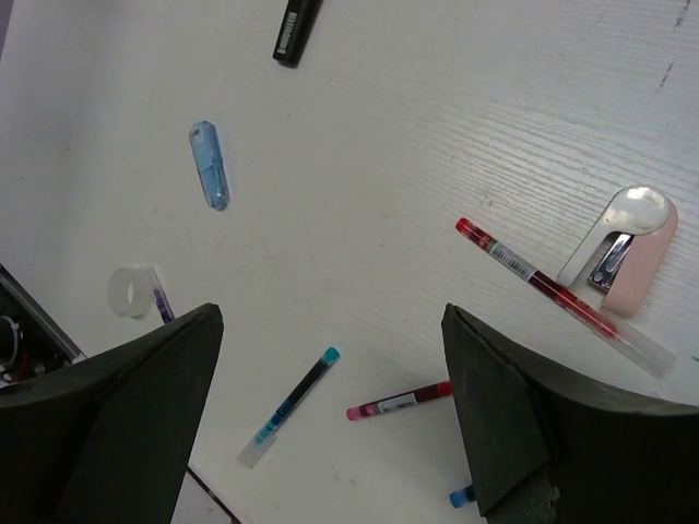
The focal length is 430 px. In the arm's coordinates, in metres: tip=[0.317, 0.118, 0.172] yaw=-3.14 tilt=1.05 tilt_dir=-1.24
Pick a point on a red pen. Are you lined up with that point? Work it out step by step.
Red pen: at (440, 390)
Going straight down, the gripper lands at: (457, 310)
Offset right in the picture: about -0.010 m
Offset up in the picture: about -0.053 m
Picture right, in the arm's axes = (cos(yaw), sin(yaw)) = (cos(-3.14), sin(-3.14)) = (-1.000, -0.002)
Picture up, in the arm's axes = (-sin(yaw), cos(yaw)) = (0.002, -1.000)
Move = offset right * picture right + offset up * picture up = -0.010 * (-1.000, -0.002) + (-0.053) * (0.002, -1.000) = (0.010, 0.053) m
New position = tip + move = (0.317, 0.118) + (0.010, 0.053) = (0.327, 0.171) m
Length of the move = sqrt(0.010^2 + 0.053^2) = 0.054 m
Lined up (within 0.02 m)? 0.054 >= 0.02, so no
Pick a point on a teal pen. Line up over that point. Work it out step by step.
Teal pen: at (263, 439)
Going straight down, the gripper lands at: (457, 310)
Offset right in the picture: about -0.166 m
Offset up in the picture: about -0.113 m
Picture right, in the arm's axes = (cos(yaw), sin(yaw)) = (cos(-3.14), sin(-3.14)) = (-1.000, -0.002)
Picture up, in the arm's axes = (-sin(yaw), cos(yaw)) = (0.002, -1.000)
Move = offset right * picture right + offset up * picture up = -0.166 * (-1.000, -0.002) + (-0.113) * (0.002, -1.000) = (0.166, 0.113) m
New position = tip + move = (0.317, 0.118) + (0.166, 0.113) = (0.483, 0.231) m
Length of the move = sqrt(0.166^2 + 0.113^2) = 0.201 m
Already lined up (within 0.02 m)? 0.201 >= 0.02, so no
